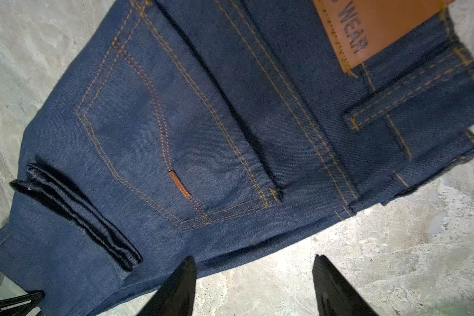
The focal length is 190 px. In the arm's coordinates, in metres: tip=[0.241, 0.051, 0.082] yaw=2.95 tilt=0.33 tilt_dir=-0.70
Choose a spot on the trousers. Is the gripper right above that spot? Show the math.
Trousers: at (206, 142)
Going straight down, the gripper lands at: (272, 204)
Error right in the image ≈ -0.057 m
Error up in the image ≈ 0.043 m
Image right, in the arm's axes = (cos(yaw), sin(yaw)) = (cos(2.95), sin(2.95)) = (-0.982, 0.190)
Image up, in the arm's axes = (-sin(yaw), cos(yaw)) = (-0.190, -0.982)
Move = error right × image right + error up × image up = -0.057 × (-0.982, 0.190) + 0.043 × (-0.190, -0.982) = (0.048, -0.053) m
New position = tip + move = (0.241, 0.051) + (0.048, -0.053) = (0.289, -0.002) m
Length of the move = √(0.048² + (-0.053)²) = 0.072 m
Lined up (within 0.02 m)? 0.072 ≥ 0.02, so no
